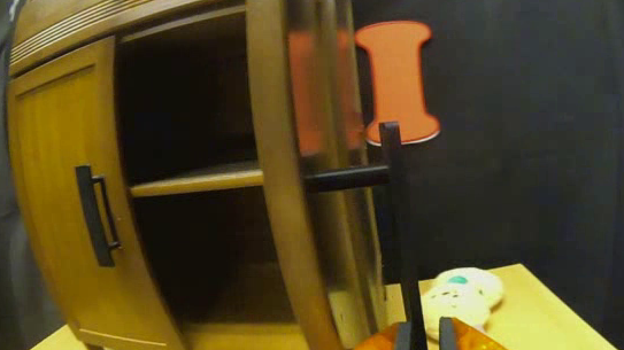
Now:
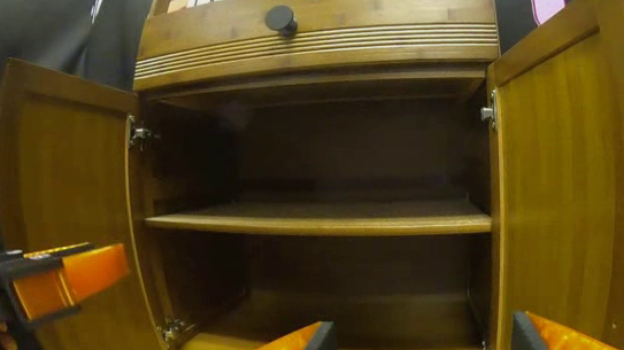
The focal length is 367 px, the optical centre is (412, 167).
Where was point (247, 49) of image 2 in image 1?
[90, 16]
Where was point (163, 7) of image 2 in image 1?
out of view
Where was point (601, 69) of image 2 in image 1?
moved
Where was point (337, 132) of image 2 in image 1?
[219, 89]
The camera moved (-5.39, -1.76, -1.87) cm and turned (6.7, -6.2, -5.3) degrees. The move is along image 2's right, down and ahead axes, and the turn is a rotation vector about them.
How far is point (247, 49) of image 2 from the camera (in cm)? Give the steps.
Match in image 1: (90, 16)
Lens distortion: too large to triangulate
Depth ≈ 14.9 cm
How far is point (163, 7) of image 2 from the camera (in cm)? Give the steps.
Match in image 1: out of view, so can't triangulate
Depth ≈ 15.8 cm
